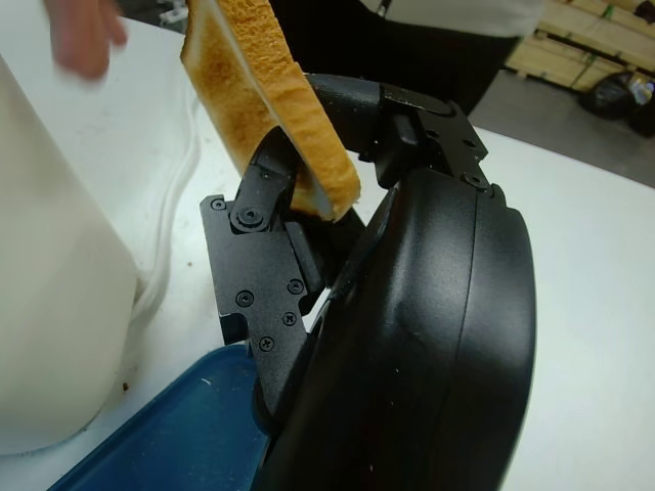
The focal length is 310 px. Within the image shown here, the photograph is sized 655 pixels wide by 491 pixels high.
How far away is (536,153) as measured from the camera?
0.426 meters

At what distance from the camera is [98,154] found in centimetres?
28.9

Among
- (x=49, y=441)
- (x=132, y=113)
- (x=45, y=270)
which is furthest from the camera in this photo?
(x=132, y=113)

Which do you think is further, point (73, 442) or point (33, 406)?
point (73, 442)

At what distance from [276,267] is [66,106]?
372 mm

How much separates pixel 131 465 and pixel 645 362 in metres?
0.413

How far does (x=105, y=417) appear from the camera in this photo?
0.584 feet

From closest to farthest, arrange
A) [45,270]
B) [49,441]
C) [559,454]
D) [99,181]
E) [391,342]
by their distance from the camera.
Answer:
1. [391,342]
2. [45,270]
3. [49,441]
4. [559,454]
5. [99,181]

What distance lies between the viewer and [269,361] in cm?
6.7

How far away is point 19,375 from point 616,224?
1.769 feet

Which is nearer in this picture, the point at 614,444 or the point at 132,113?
the point at 614,444

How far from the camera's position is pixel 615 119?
8.060 ft

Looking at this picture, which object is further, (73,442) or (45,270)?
(73,442)

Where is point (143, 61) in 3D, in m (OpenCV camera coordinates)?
(-0.216, -0.222, 0.379)

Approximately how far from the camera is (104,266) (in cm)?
15.8

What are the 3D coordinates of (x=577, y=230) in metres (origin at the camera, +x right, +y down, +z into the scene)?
(0.297, -0.013, 0.351)

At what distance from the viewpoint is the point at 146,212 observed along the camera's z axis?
264 mm

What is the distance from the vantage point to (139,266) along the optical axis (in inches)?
9.20

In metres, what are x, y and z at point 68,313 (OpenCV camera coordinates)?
(-0.106, 0.030, 0.130)

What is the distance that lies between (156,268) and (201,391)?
3.86 inches

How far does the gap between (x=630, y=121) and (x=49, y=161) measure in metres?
3.734

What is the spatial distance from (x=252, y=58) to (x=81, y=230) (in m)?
0.112

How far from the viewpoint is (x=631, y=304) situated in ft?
1.000
